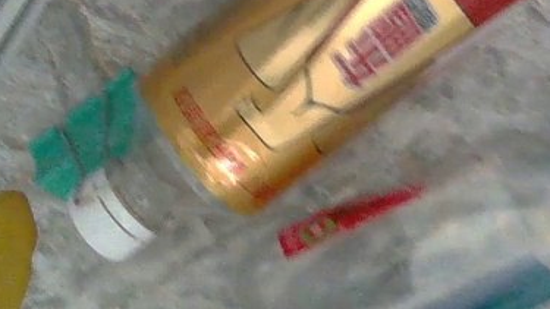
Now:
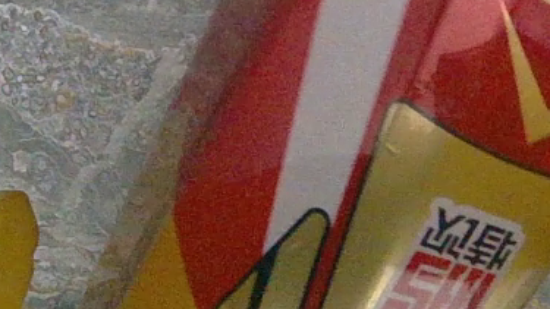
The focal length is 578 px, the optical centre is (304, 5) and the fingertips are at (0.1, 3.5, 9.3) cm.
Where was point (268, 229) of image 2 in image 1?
out of view
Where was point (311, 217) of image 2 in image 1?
out of view
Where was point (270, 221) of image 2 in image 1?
out of view
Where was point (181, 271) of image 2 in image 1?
out of view
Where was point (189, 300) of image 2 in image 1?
out of view
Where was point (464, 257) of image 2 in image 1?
[416, 18]
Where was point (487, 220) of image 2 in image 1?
[429, 6]
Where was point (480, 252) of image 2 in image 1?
[422, 20]
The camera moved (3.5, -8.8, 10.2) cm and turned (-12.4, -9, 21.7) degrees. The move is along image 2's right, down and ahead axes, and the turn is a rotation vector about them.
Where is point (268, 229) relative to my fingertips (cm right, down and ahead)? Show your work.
Same point in image 1: out of view, so can't triangulate
Depth by eye ≈ 7.5 cm
Right of the camera = (x − centre x) × depth / focal length = (268 − 304) × 7.5 / 578 = -0.5 cm
Down from the camera = (y − centre y) × depth / focal length = (229 − 5) × 7.5 / 578 = 2.9 cm
Offset = (right, down, depth) − fingertips = (-0.5, 2.9, 7.5) − (0.1, 3.5, 9.3) = (-0.6, -0.6, -1.8) cm
Is that point where the fingertips would close? maybe
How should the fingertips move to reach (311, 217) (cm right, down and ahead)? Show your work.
Same point in image 1: out of view, so can't triangulate
Depth by eye ≈ 7.3 cm
Right of the camera = (x − centre x) × depth / focal length = (311 − 304) × 7.3 / 578 = 0.1 cm
Down from the camera = (y − centre y) × depth / focal length = (217 − 5) × 7.3 / 578 = 2.7 cm
Offset = (right, down, depth) − fingertips = (0.1, 2.7, 7.3) − (0.1, 3.5, 9.3) = (0.0, -0.8, -2.0) cm
Is that point where the fingertips would close? maybe
